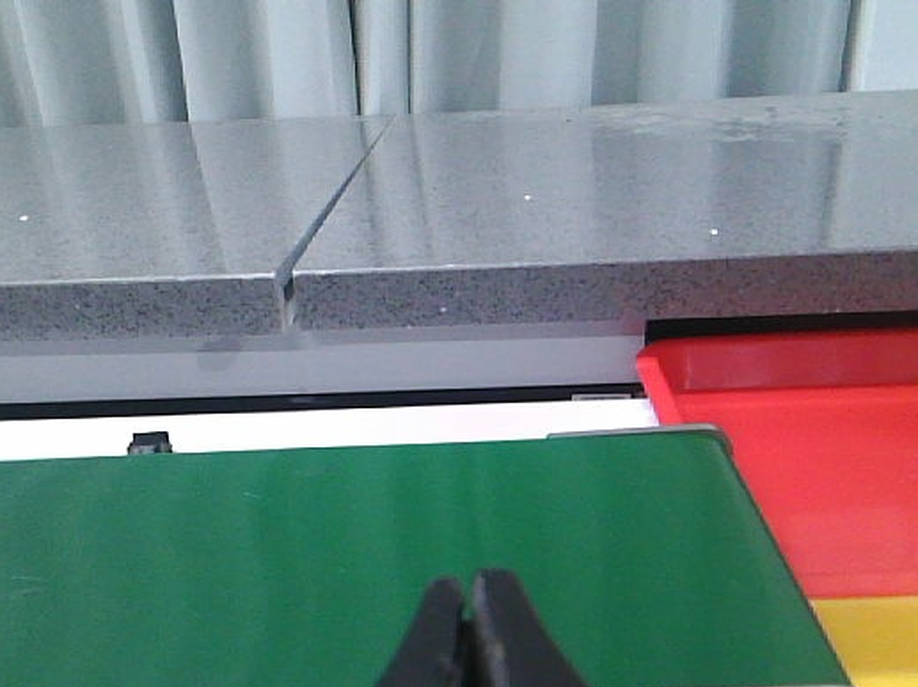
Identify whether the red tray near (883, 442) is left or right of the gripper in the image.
right

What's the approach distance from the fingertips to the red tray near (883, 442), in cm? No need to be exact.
36 cm

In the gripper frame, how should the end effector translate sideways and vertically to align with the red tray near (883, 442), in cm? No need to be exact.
23 cm right, then 12 cm down

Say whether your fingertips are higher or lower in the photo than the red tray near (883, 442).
lower

